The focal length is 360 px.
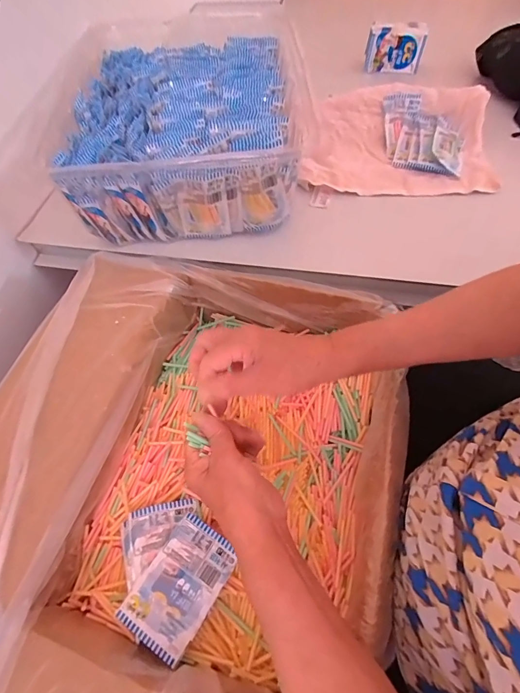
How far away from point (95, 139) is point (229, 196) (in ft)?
0.660

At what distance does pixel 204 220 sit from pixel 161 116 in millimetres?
180

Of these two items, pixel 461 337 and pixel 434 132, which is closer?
pixel 461 337

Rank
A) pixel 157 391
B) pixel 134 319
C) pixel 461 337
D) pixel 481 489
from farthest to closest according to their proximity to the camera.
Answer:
pixel 157 391 > pixel 134 319 > pixel 461 337 > pixel 481 489

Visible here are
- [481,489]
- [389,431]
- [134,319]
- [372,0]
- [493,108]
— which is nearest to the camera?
[481,489]

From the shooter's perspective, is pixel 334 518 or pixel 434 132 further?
pixel 434 132

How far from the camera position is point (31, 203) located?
1.853 feet

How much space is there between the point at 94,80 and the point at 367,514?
0.717m

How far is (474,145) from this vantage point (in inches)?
24.66

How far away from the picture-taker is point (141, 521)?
14.24 inches

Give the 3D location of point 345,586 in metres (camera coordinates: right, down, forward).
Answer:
(0.082, 0.231, 0.346)

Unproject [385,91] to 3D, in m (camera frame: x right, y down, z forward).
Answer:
(0.207, -0.420, 0.617)

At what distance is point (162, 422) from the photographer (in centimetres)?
44.0

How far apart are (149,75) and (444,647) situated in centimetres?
77.7

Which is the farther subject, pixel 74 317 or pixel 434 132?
pixel 434 132

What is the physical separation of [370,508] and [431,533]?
5.4 cm

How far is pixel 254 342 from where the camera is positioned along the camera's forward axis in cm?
30.8

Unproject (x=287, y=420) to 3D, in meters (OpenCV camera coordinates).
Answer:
(0.034, 0.094, 0.454)

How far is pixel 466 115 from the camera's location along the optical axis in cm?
62.0

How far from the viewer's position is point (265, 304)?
18.64 inches

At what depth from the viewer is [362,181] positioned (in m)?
0.578

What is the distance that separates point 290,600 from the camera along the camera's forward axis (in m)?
0.247

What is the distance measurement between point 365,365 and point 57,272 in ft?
1.694
